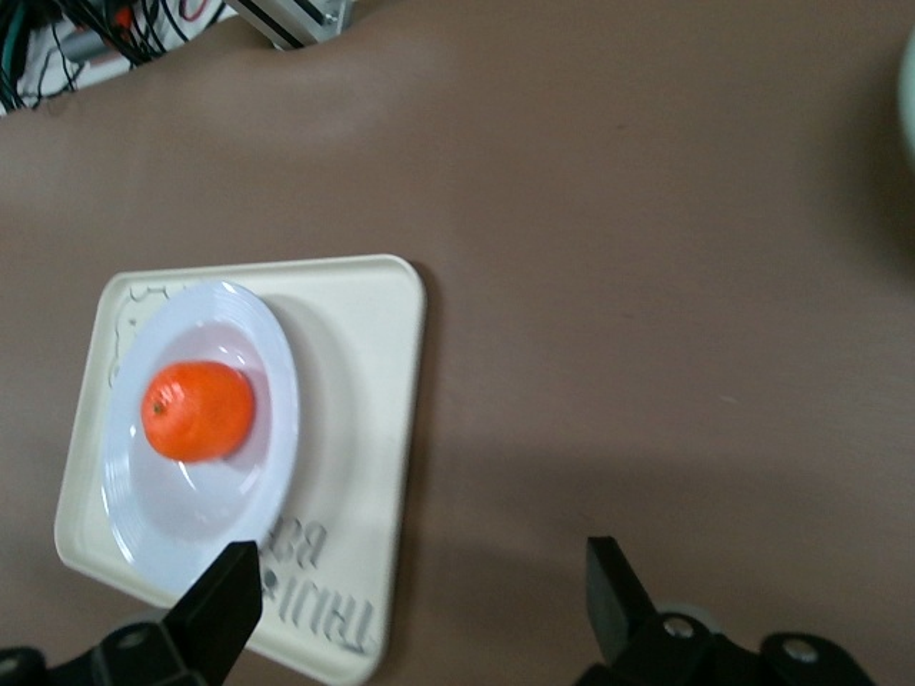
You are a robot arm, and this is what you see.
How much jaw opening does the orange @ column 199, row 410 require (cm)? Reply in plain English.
A grasp on the orange @ column 199, row 410 requires a jaw opening of about 7.4 centimetres.

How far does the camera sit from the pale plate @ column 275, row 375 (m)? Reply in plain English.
The pale plate @ column 275, row 375 lies at roughly 0.389 metres from the camera.

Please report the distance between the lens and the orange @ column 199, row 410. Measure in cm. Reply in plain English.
The estimated depth of the orange @ column 199, row 410 from the camera is 36.5 centimetres.

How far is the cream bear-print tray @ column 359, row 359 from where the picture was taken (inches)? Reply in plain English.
Relative to the camera, the cream bear-print tray @ column 359, row 359 sits at a depth of 14.6 inches.

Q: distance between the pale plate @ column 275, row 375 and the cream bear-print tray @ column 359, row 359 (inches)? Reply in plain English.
The cream bear-print tray @ column 359, row 359 lies at a distance from the pale plate @ column 275, row 375 of about 2.6 inches.

